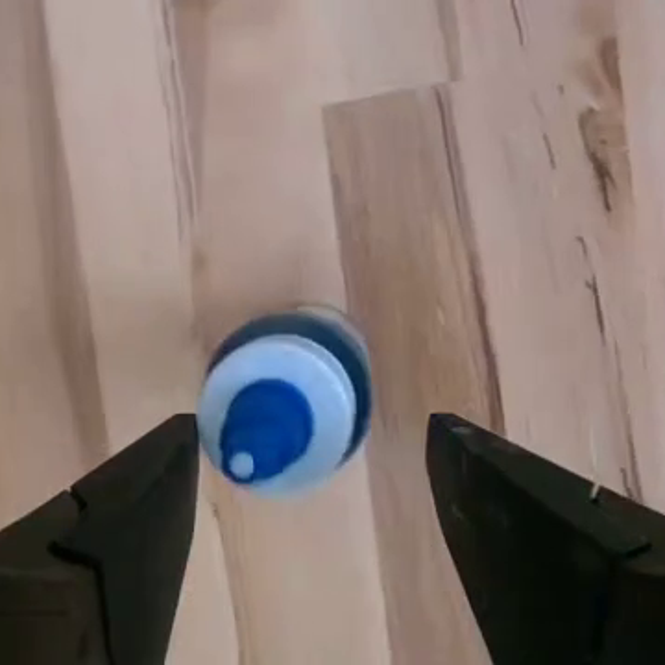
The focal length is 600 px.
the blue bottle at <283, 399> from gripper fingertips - 0.02 m
